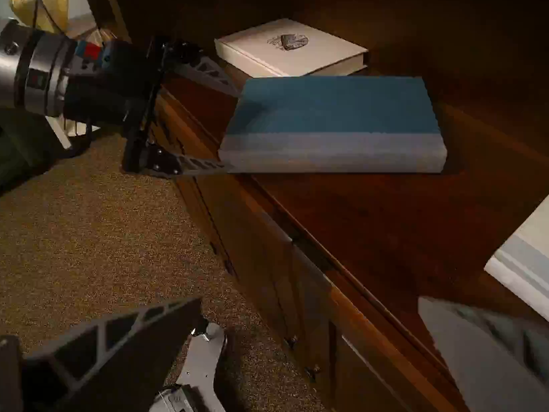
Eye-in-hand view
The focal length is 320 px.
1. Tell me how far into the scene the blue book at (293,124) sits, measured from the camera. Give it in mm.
It's 361mm away.
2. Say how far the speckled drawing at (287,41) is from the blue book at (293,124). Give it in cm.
That's roughly 26.3cm.
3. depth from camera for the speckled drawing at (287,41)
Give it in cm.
Maybe 53.7cm.
